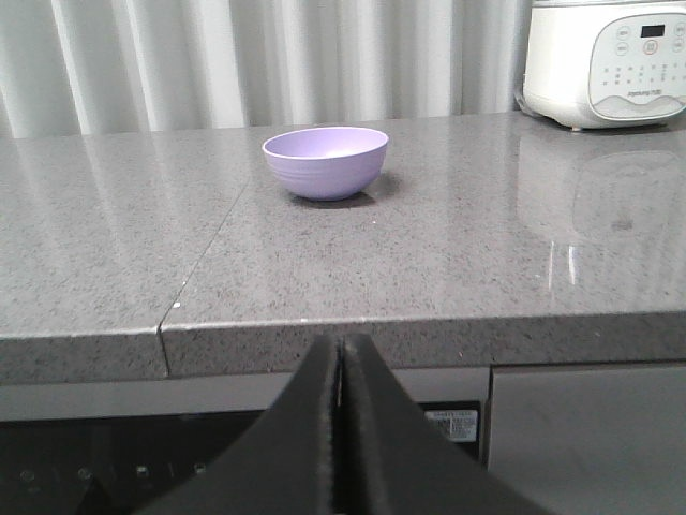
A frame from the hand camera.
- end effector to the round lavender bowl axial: 39cm
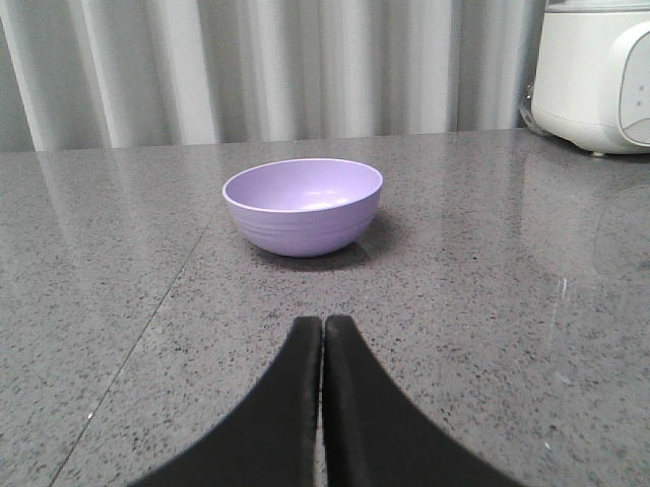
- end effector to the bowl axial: 24cm
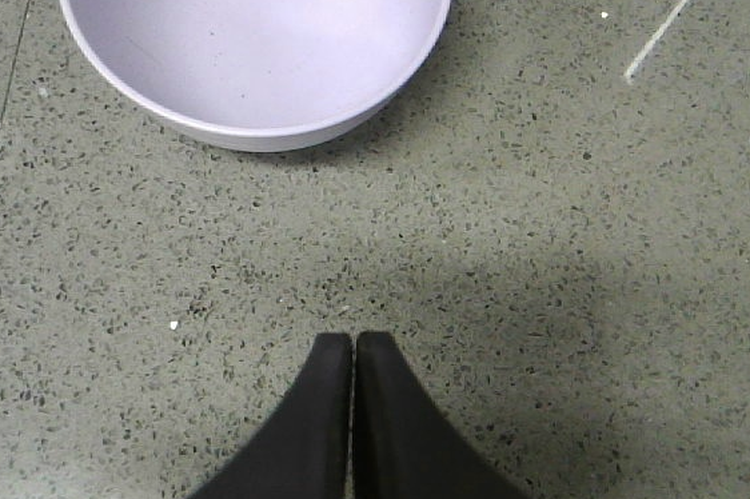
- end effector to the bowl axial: 18cm
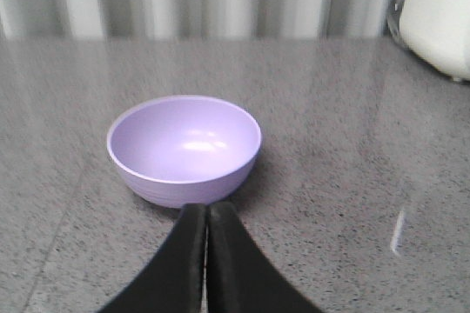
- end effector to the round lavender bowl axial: 29cm
